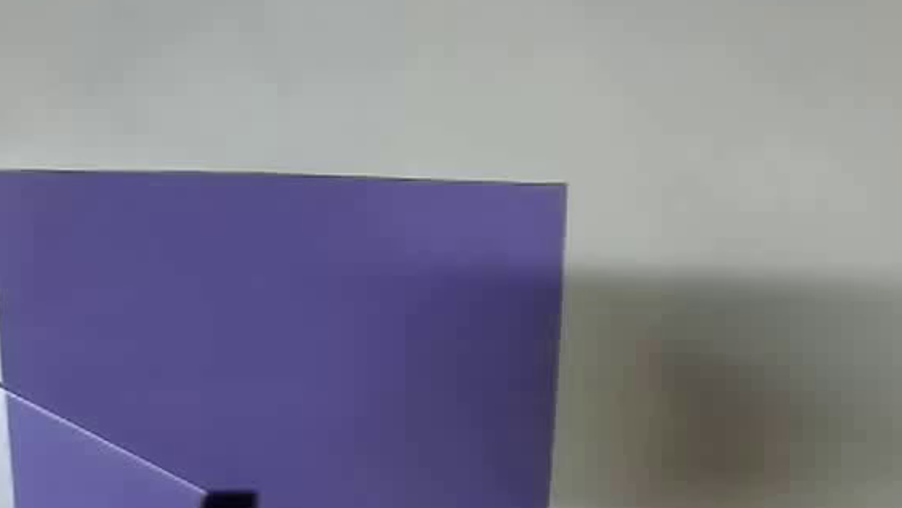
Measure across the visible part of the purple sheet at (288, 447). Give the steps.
True size ≈ 26.3 cm
Edge pixels: (13, 437), (551, 458)
Size in pixels = √((551 - 13)² + (458 - 437)²) = 538 px
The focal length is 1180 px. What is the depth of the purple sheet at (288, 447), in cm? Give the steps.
Distance = focal length × true size / size in pixels = 1180 × 26.3 / 538 = 57.7 cm
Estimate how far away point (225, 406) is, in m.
0.57
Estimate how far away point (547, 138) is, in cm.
52.7
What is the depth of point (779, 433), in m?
0.57
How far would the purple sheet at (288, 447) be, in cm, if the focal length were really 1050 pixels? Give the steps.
Distance = focal length × true size / size in pixels = 1050 × 26.3 / 538 = 51.3 cm
